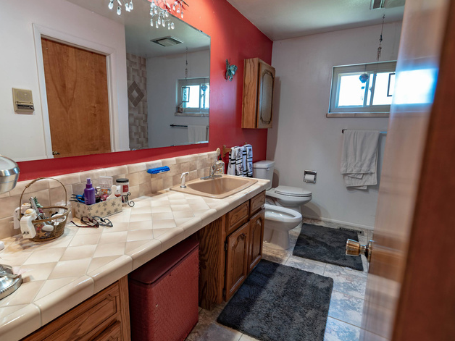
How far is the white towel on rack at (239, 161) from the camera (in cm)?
263.9
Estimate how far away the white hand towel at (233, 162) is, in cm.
255.1
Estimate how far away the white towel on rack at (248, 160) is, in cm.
280.5
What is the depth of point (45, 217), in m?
1.03
